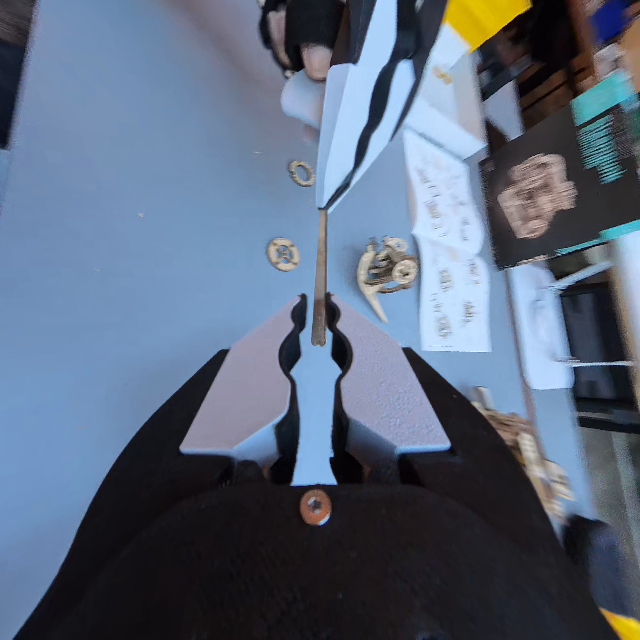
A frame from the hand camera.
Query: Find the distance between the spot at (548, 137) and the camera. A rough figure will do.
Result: approximately 0.38 m
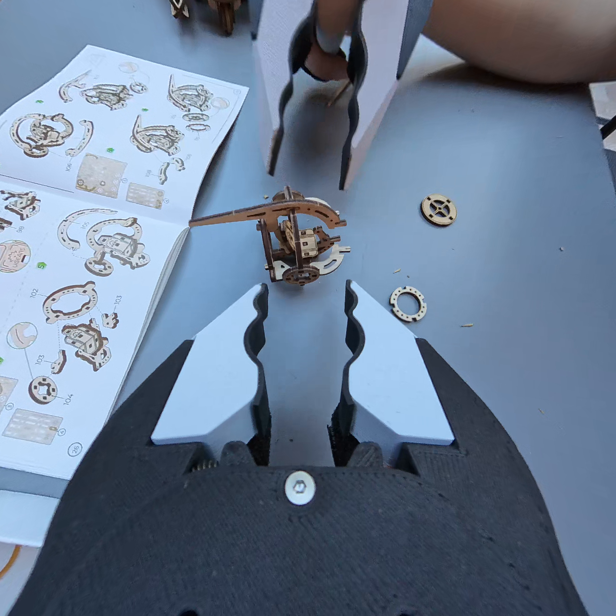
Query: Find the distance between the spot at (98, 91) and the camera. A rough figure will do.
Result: approximately 0.20 m
